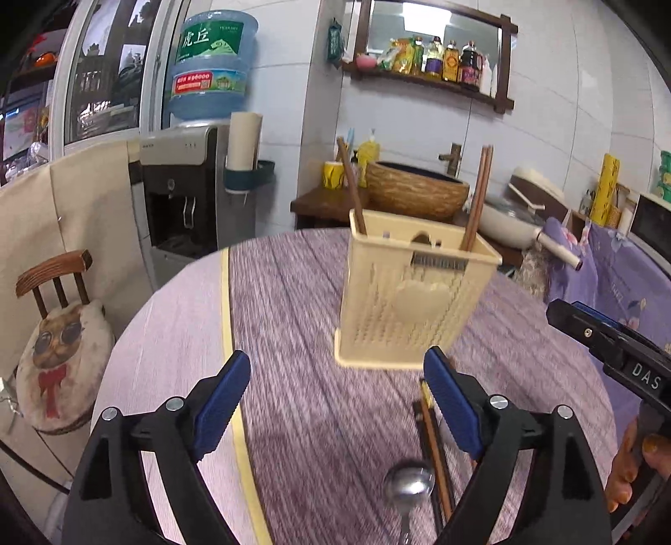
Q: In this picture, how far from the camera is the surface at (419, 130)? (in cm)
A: about 95.4 centimeters
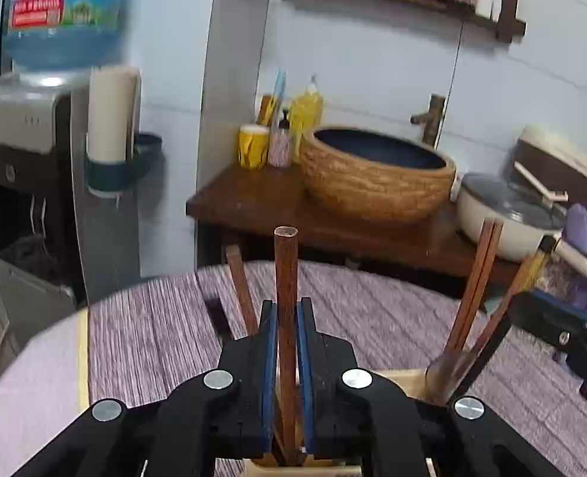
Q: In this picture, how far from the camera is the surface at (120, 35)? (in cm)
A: about 66.1 centimeters
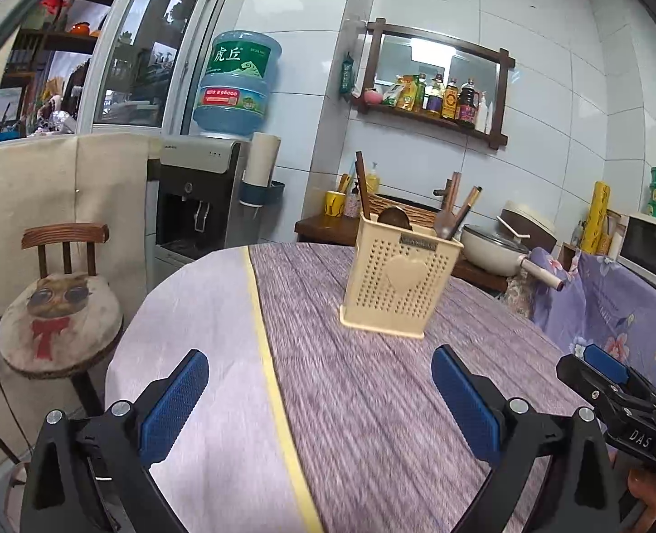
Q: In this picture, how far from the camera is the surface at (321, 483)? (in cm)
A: about 16.3 centimeters
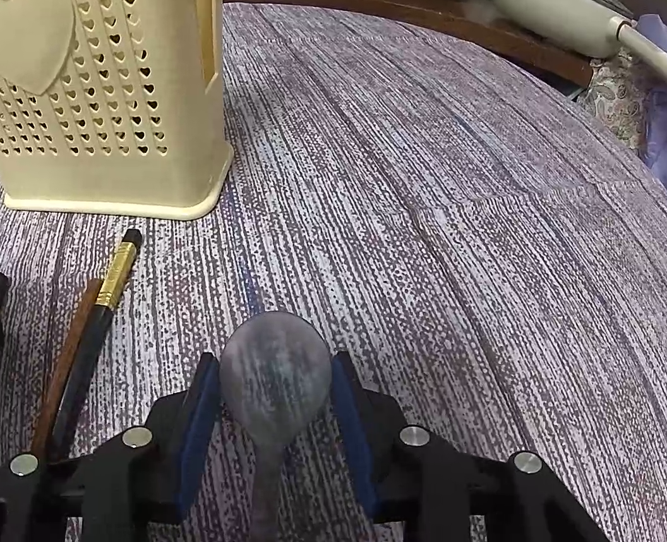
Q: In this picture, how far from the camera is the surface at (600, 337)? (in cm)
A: about 15.1 centimeters
